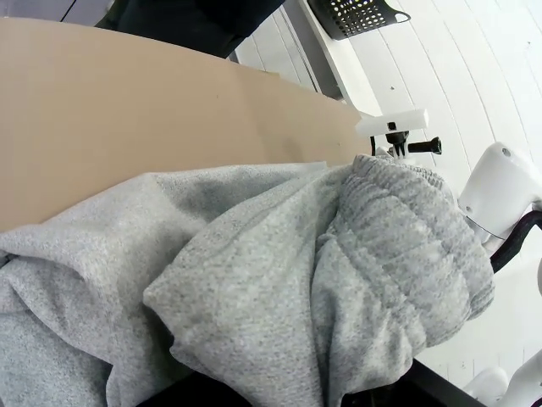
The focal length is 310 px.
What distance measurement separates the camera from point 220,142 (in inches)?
8.75

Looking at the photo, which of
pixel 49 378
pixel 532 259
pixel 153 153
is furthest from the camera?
pixel 532 259

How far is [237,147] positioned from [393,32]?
1.71 meters

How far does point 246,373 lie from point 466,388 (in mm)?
829

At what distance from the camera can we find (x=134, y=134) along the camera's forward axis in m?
0.16

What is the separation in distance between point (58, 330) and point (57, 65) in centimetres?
13.0

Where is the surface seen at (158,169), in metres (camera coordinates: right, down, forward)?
(-0.064, -0.022, 0.168)

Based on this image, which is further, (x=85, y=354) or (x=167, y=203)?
(x=167, y=203)

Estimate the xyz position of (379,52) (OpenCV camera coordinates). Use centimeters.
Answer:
(63.0, -88.5, 152.5)

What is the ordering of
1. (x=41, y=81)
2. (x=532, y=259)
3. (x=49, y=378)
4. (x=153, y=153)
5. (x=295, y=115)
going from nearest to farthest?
(x=49, y=378), (x=41, y=81), (x=153, y=153), (x=295, y=115), (x=532, y=259)

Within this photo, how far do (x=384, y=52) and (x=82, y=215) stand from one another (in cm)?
181.1

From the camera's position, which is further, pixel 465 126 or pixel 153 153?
pixel 465 126

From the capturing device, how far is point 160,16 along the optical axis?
38.7 centimetres

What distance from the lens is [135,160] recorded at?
15.6 centimetres

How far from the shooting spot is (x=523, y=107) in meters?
1.25

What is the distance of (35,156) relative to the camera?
10.8 centimetres

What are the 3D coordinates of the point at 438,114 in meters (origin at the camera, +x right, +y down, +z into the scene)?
(0.944, -0.519, 1.484)

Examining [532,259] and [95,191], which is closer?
[95,191]

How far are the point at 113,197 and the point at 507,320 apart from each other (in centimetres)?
220.9

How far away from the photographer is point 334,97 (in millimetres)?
790

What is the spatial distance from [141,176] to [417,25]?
184.8 centimetres

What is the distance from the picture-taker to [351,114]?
587 millimetres

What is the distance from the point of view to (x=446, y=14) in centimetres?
129.5
